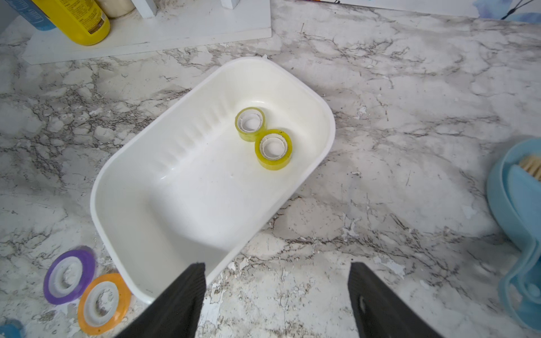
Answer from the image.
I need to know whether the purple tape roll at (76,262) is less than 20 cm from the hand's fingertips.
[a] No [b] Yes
[a] No
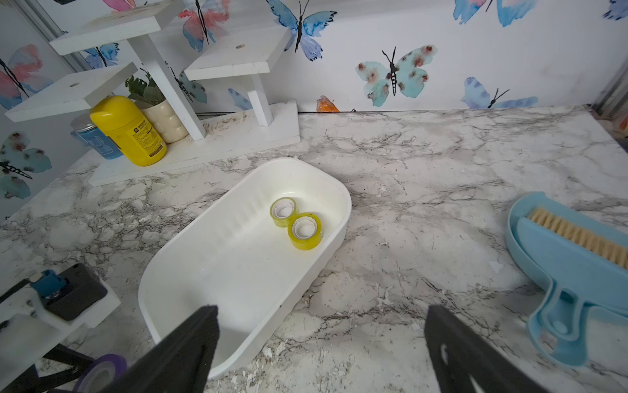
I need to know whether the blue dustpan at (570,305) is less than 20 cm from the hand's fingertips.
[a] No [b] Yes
[a] No
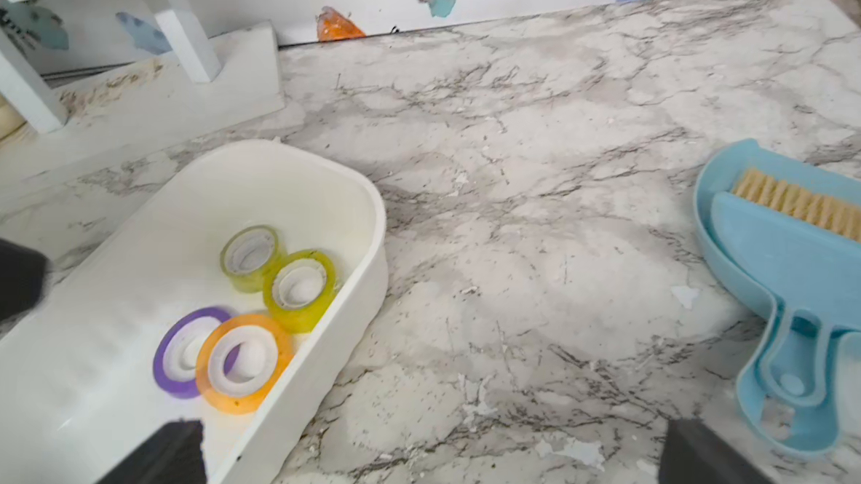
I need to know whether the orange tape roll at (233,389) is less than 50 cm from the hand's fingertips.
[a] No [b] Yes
[b] Yes
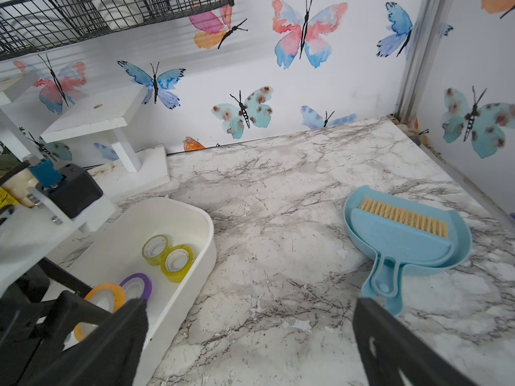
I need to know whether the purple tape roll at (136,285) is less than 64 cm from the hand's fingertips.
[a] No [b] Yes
[b] Yes
